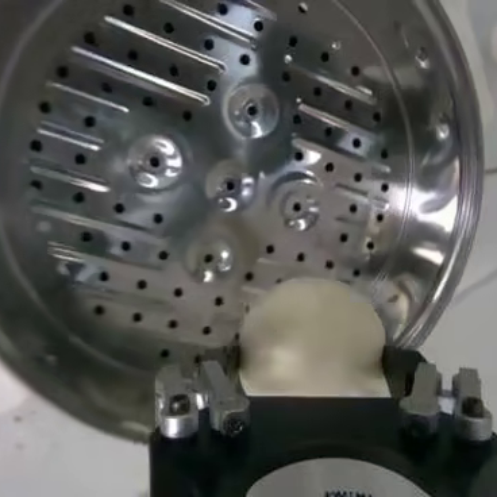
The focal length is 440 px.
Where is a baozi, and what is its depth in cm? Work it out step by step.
Pixel: (307, 338)
Edges: (239, 337), (385, 337)
Span in the image = 385 − 239 = 146 px
Real span ≈ 7.6 cm
Distance = focal length × real span ÷ span in the image = 440 × 7.6 ÷ 146 = 22.9 cm
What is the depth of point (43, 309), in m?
0.278
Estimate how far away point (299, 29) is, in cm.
29.4
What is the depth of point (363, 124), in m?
0.323
